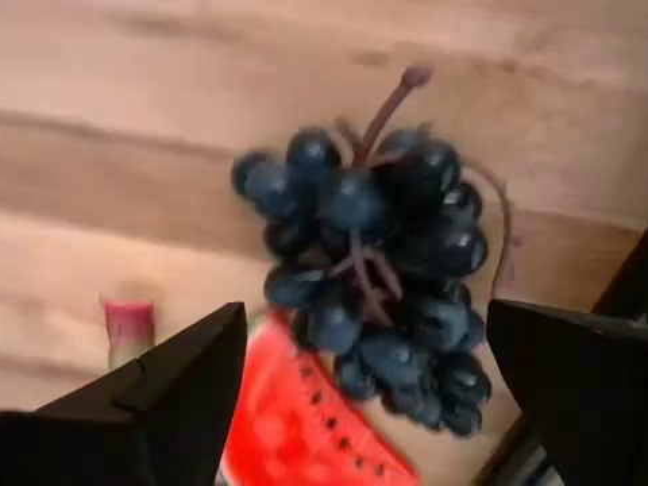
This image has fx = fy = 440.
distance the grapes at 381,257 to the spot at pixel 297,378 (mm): 87
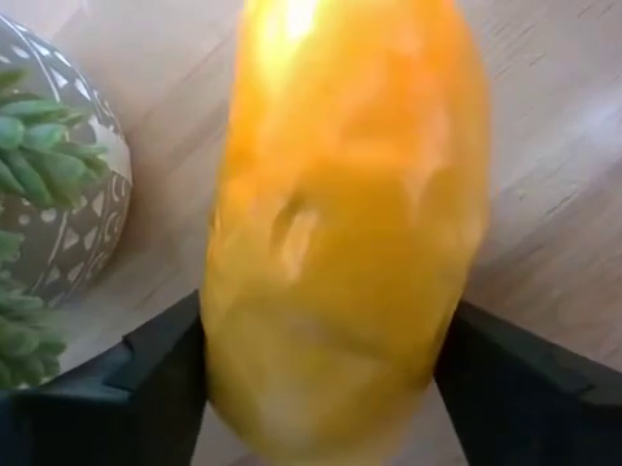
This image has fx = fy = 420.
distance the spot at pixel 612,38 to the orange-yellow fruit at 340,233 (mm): 98
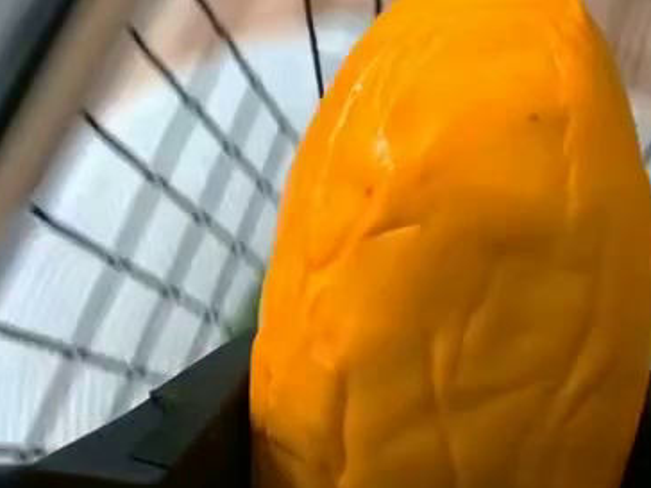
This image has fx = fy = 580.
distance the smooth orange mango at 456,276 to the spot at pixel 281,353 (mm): 24
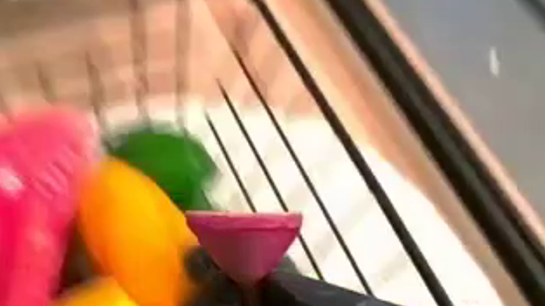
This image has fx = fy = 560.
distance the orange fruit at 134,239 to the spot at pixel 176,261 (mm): 23
